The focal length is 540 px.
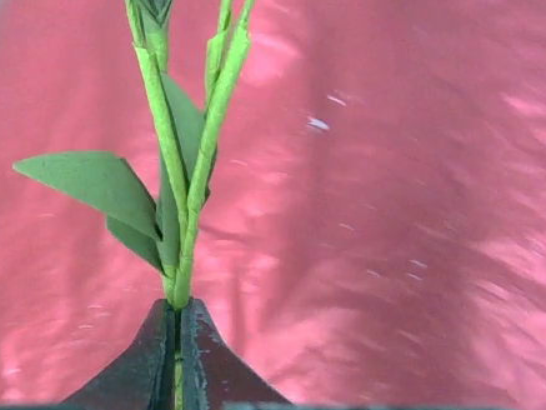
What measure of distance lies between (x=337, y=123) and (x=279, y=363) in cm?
14.7

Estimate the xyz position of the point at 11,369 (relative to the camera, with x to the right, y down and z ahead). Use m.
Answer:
(-0.190, 0.119, 0.361)

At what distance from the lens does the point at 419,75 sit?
13.07 inches

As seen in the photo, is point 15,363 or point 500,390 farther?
point 15,363

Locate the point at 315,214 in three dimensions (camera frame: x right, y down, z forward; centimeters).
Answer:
(2.3, 0.6, 32.9)

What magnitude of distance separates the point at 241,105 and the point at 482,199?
150 millimetres

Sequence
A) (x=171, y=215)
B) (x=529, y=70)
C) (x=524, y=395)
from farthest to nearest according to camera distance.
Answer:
(x=529, y=70), (x=524, y=395), (x=171, y=215)

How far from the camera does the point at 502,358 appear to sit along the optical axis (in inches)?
11.53

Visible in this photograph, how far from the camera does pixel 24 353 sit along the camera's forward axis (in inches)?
14.22

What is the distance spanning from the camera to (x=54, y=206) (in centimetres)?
37.2

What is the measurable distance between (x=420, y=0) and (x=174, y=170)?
0.893ft

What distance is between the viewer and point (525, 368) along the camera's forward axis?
290 millimetres

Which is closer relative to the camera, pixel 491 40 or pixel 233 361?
pixel 233 361

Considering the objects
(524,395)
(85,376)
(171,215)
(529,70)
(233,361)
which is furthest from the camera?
(85,376)

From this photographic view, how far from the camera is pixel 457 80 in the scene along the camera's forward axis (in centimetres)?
32.7

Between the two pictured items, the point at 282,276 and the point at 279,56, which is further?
the point at 279,56

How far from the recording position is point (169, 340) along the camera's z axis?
0.11 metres

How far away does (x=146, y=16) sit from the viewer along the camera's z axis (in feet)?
0.34

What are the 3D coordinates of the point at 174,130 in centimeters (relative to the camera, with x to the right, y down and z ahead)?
(-2.1, -1.5, 11.3)

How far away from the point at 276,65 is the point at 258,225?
10.2 cm

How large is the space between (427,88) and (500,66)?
37 mm

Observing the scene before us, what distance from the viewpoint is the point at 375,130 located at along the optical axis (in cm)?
33.2

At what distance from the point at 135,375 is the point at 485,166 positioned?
10.59 inches
